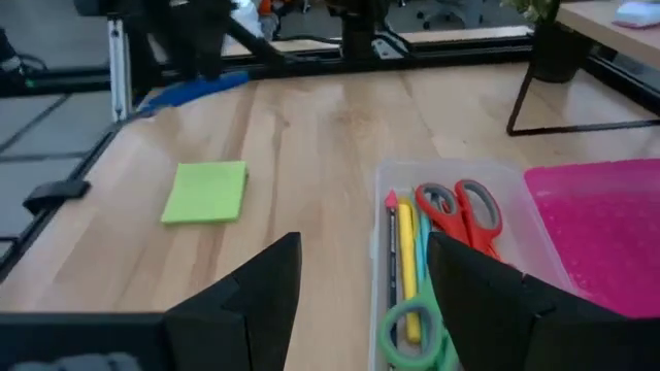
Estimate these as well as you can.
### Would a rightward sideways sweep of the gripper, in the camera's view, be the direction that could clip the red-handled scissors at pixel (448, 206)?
yes

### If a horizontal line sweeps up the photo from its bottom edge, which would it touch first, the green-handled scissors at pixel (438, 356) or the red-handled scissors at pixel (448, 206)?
the green-handled scissors

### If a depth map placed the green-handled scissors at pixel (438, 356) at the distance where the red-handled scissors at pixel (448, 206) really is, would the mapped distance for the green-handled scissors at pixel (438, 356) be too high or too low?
too high

